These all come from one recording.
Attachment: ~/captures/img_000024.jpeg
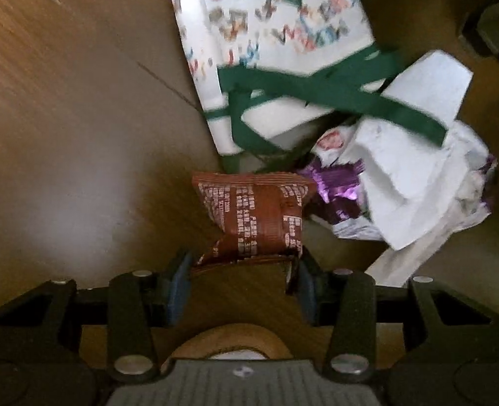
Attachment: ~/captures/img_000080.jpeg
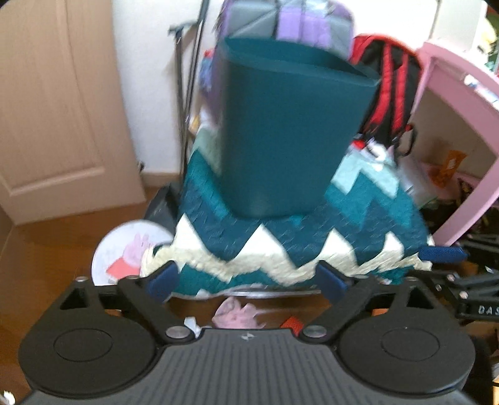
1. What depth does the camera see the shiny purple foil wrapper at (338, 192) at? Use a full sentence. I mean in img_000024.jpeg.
The shiny purple foil wrapper at (338, 192) appears at a camera distance of 22.6 cm.
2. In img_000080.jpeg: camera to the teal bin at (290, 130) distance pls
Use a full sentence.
The z-distance from the camera to the teal bin at (290, 130) is 28.2 cm.
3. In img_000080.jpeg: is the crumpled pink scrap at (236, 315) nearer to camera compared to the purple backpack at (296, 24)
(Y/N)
N.
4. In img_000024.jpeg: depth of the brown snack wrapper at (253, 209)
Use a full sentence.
The image puts the brown snack wrapper at (253, 209) at a depth of 13.7 cm.
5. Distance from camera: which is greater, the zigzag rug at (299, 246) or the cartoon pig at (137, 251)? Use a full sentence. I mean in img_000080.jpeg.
For the zigzag rug at (299, 246) versus the cartoon pig at (137, 251), the deeper object is the cartoon pig.
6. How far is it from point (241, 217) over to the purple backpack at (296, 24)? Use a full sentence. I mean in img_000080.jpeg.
Measured in 3D, the distance from point (241, 217) to the purple backpack at (296, 24) is 40.9 cm.
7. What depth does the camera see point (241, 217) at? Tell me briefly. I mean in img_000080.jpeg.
Point (241, 217) lies at roughly 43.8 cm from the camera.
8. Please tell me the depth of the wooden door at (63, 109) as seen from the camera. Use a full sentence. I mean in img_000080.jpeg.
From the lens, the wooden door at (63, 109) is about 50.0 cm away.
